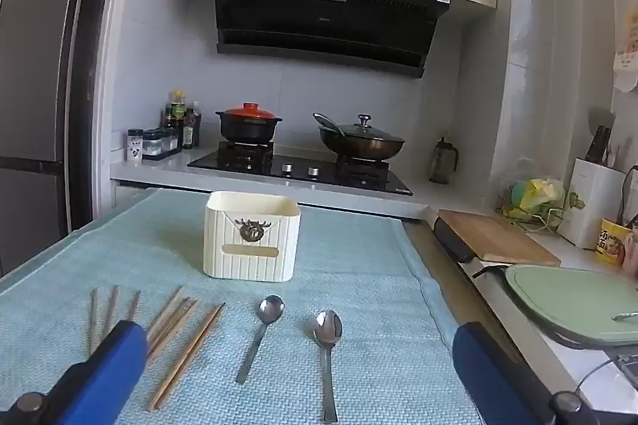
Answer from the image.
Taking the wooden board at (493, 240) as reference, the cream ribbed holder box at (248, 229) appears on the left side in the photo.
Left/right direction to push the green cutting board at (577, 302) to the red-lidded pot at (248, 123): left.
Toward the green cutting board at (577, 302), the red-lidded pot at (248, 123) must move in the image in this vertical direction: down.
